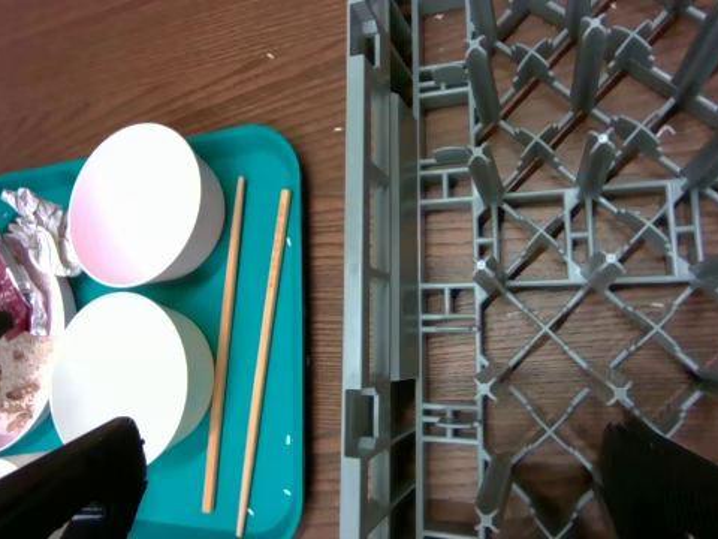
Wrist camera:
(1) Which is the more faraway one, the spot at pixel [497, 422] or the spot at pixel [117, 80]?
Solution: The spot at pixel [117, 80]
(2) Less than 600 millimetres between the lens and the spot at pixel [570, 30]? Write 1 for yes and 0 for no.
Solution: 1
(3) Which is nearest the camera out of the spot at pixel [594, 476] and the spot at pixel [409, 32]?
Solution: The spot at pixel [594, 476]
(4) How far does the spot at pixel [208, 367] lie from the point of view of this shot, in millimetres?
Solution: Approximately 342 millimetres
(5) depth from camera for the spot at pixel [77, 276]
In millimetres, please.
Solution: Approximately 417 millimetres
(6) Using depth, how far is the spot at pixel [570, 30] from the spot at pixel [497, 422], in millimetres?
Solution: Approximately 236 millimetres
